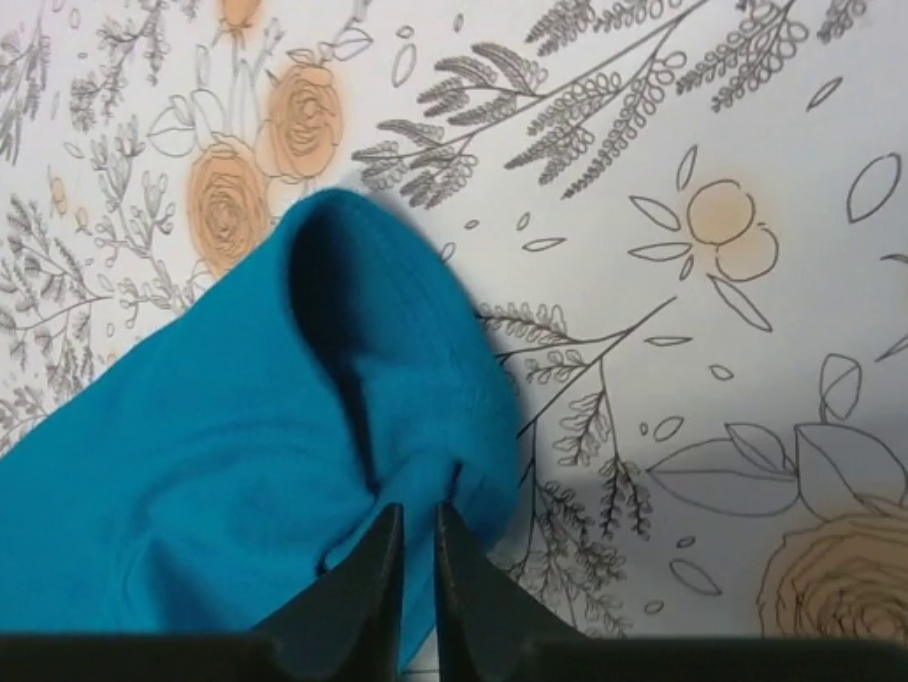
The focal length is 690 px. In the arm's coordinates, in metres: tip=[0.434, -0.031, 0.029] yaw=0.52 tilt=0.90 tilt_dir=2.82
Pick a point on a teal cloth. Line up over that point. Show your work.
Teal cloth: at (331, 387)
Spot straight below the gripper: (435, 510)
Error right in the image ~ -0.032 m
Error up in the image ~ 0.024 m
Image right, in the arm's axes = (cos(yaw), sin(yaw)) = (cos(0.52), sin(0.52)) = (0.868, 0.497)
Image up, in the arm's axes = (-sin(yaw), cos(yaw)) = (-0.497, 0.868)
Move = error right * image right + error up * image up = -0.032 * (0.868, 0.497) + 0.024 * (-0.497, 0.868) = (-0.040, 0.005) m
Goal = tip + move = (0.434, -0.031) + (-0.040, 0.005) = (0.394, -0.026) m
Distance to move = sqrt((-0.040)**2 + 0.005**2) = 0.040 m
Lined up before moving (within 0.02 m)? 0.040 >= 0.02, so no
